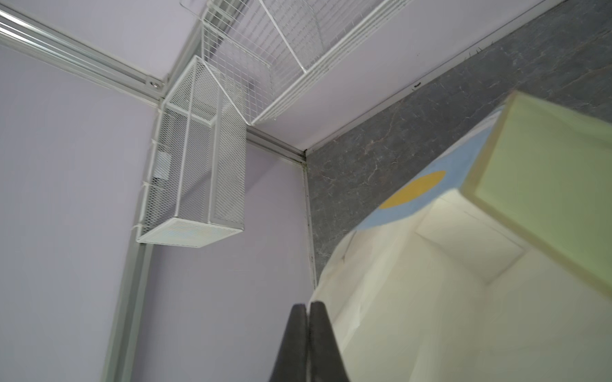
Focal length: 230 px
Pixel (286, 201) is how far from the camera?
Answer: 0.674m
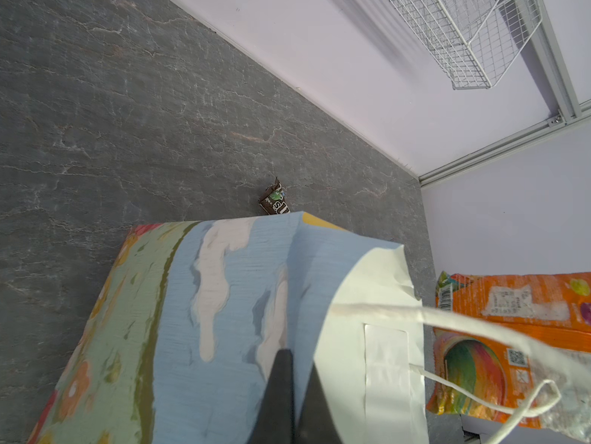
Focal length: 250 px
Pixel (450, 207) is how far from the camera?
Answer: 0.839m
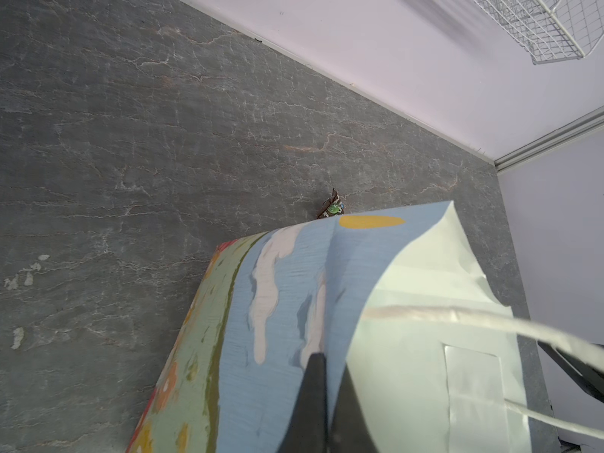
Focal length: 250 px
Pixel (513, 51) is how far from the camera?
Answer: 0.480m
